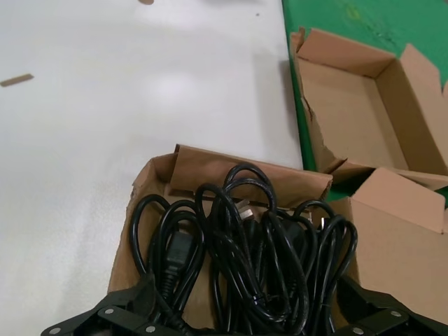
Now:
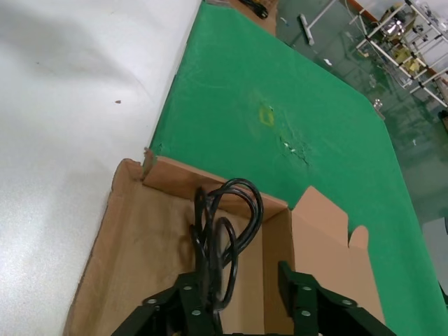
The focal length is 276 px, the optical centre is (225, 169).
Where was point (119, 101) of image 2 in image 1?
[258, 14]
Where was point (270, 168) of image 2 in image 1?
hidden
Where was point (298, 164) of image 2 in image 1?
[387, 43]
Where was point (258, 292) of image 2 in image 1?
[385, 117]
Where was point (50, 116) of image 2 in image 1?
[228, 26]
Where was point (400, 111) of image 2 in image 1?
out of view
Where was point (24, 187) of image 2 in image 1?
[236, 62]
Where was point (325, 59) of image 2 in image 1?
out of view
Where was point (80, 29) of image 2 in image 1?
out of view
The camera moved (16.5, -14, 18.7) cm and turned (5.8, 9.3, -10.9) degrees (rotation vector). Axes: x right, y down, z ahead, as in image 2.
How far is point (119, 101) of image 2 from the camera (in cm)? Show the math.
In image 1: (258, 14)
Lens distortion: small
Without the rotation = (258, 14) rotated by (-5.8, -9.3, 10.9) degrees = (237, 55)
Parallax in x = 237 − 119 = 118 px
Pixels from centre = 237 − 225 = 12 px
Depth = (focal length × move right − pixels from centre × move ahead) / parallax = (276 × 16.5 − 12 × 18.7) / 118 = (4554 − 224.4) / 118 = 4329.6 / 118 = 36.7 cm
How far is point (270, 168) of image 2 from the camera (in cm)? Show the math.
In image 1: hidden, so can't triangulate
Depth ≈ 44.1 cm
